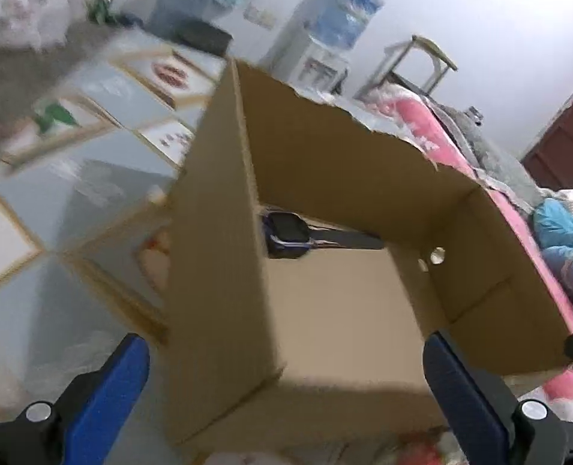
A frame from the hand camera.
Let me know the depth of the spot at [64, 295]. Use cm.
Around 18 cm

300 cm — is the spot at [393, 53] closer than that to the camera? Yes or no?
Yes

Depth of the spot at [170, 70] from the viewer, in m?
Around 0.42 m

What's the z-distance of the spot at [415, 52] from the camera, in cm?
Around 200 cm

